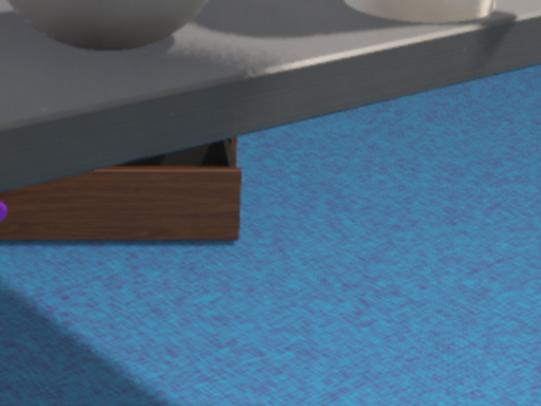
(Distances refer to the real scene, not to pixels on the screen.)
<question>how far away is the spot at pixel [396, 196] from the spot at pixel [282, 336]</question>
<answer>49 cm.</answer>
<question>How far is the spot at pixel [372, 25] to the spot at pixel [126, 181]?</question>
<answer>133 cm.</answer>
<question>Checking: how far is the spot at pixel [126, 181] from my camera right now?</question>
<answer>212 cm.</answer>
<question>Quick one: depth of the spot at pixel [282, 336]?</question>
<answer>194 cm.</answer>
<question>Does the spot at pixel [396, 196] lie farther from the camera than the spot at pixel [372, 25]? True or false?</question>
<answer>True.</answer>
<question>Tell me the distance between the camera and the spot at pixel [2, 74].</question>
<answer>71 cm.</answer>
